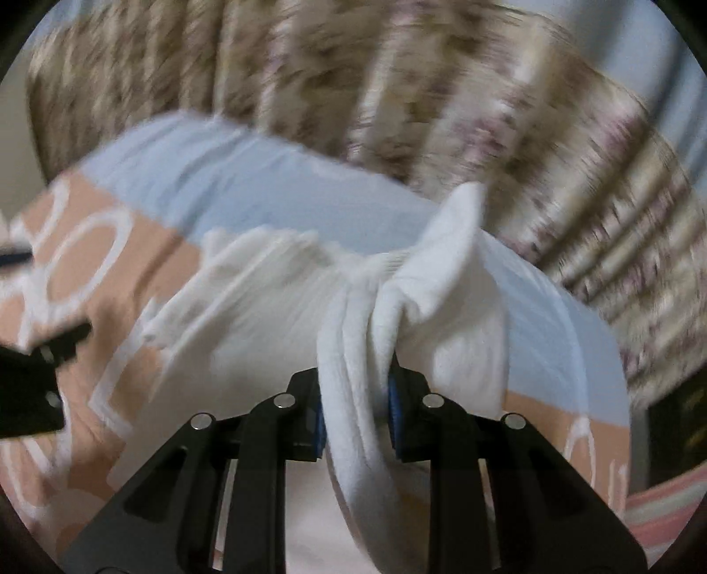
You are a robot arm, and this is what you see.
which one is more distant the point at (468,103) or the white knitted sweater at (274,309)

the point at (468,103)

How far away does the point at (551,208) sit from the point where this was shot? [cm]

42.7 centimeters

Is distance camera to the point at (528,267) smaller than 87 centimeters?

yes

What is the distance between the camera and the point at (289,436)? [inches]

2.6 inches

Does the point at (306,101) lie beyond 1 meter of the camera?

no

